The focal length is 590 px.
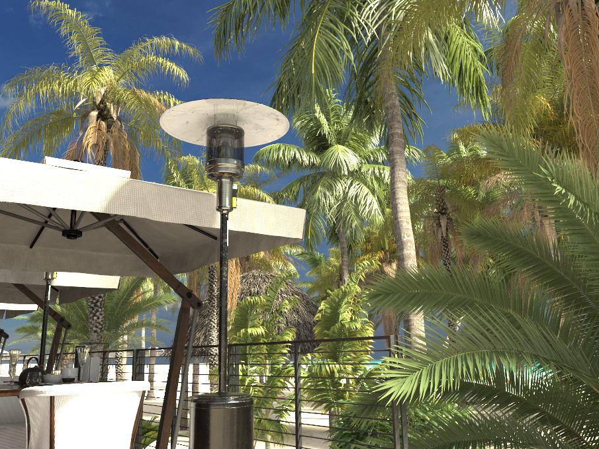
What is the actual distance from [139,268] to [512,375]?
11.5 ft

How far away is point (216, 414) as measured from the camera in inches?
108

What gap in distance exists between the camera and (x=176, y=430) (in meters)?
4.43

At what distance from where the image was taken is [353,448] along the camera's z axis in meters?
8.98

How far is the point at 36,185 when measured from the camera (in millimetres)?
2986

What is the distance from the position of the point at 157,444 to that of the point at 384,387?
214 centimetres

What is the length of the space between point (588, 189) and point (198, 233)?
9.96ft

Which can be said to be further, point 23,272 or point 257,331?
point 257,331

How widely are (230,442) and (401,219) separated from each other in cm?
910

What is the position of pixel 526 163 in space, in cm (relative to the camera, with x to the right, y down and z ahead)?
(172, -46, 440)

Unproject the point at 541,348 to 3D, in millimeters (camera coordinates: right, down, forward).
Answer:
(1451, 743, 3513)

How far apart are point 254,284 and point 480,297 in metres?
18.9

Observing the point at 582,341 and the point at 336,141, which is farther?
the point at 336,141

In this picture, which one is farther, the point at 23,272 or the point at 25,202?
the point at 23,272

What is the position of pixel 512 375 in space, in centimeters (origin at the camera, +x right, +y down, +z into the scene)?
(171, 121, 470)

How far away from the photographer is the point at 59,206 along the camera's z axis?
9.99 feet

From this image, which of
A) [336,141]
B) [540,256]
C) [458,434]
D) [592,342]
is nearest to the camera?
[458,434]

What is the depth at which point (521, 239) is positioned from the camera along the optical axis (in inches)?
206

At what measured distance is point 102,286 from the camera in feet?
21.3

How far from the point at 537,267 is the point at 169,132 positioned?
136 inches

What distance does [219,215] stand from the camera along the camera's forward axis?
361 cm

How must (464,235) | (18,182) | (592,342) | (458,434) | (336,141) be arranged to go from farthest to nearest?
(336,141), (464,235), (592,342), (458,434), (18,182)

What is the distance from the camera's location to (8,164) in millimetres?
2925
